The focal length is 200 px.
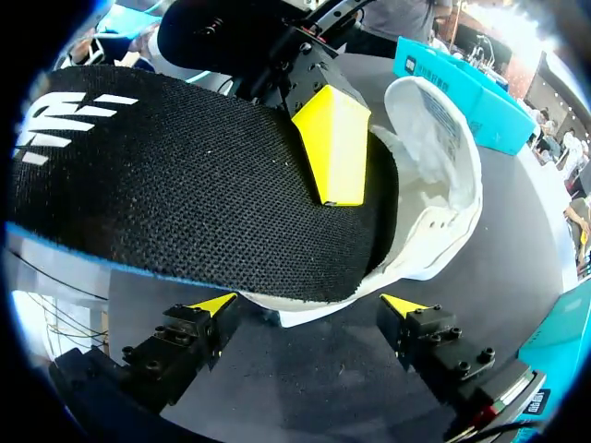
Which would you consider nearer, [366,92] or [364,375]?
[364,375]

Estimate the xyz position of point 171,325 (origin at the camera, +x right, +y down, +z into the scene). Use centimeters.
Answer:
(-5.5, 4.0, 5.6)

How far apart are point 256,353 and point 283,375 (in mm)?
34

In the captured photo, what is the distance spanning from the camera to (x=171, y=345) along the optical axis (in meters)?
0.05

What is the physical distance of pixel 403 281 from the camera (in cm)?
18.2

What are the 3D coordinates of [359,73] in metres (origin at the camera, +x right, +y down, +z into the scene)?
(0.147, -0.444, 0.417)

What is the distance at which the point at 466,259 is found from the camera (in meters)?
0.18

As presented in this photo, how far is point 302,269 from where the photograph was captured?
0.05m

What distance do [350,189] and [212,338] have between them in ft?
0.27

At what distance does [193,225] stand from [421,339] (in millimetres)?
84

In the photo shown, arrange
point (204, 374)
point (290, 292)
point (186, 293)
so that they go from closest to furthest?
1. point (290, 292)
2. point (204, 374)
3. point (186, 293)

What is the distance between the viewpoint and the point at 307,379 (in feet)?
0.47

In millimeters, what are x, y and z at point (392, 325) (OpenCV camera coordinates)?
(43, 50, 84)

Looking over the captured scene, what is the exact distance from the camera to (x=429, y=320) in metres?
0.06

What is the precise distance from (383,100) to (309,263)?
0.44 meters

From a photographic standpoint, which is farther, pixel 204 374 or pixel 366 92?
pixel 366 92

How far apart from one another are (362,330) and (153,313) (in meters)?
0.25

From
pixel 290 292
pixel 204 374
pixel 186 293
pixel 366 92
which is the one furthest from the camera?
pixel 366 92

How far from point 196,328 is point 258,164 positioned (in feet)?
0.20

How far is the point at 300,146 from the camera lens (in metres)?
0.06

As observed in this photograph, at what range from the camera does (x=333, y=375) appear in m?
0.14

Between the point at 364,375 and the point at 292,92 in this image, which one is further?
the point at 364,375

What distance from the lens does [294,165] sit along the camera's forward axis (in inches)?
2.22
